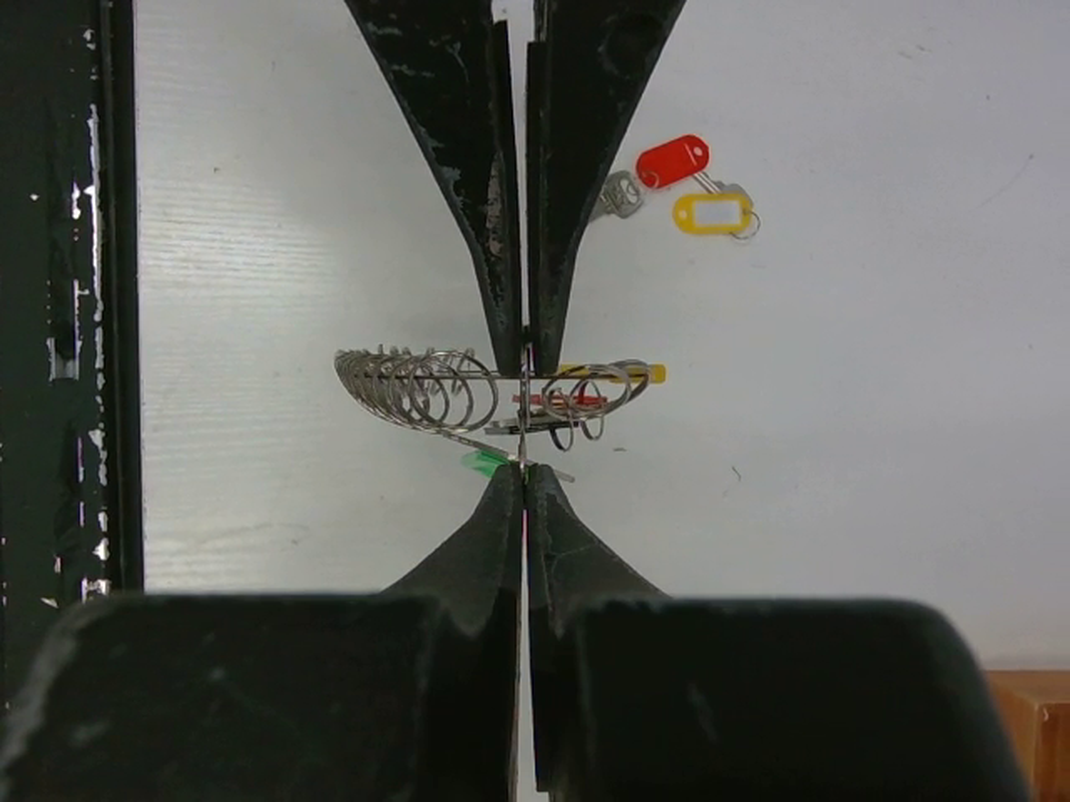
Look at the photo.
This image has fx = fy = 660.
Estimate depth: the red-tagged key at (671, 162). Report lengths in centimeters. 36.3
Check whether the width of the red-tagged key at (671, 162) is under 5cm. yes
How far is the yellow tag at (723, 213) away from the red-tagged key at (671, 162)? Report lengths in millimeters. 42
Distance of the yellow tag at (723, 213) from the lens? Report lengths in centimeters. 37.4
